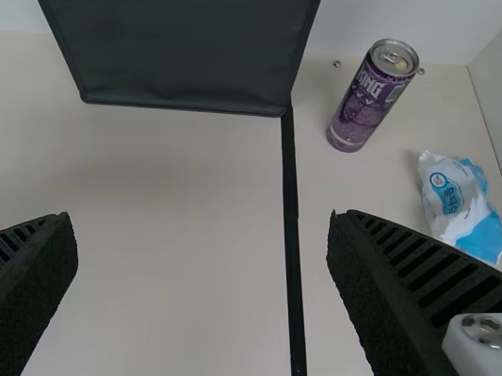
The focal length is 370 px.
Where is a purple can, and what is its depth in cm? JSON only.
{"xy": [370, 96], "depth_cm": 41.9}
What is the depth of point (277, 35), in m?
0.42
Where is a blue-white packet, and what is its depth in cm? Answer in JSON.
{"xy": [461, 204], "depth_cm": 44.1}
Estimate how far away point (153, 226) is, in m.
0.46
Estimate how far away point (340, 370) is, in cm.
40.4
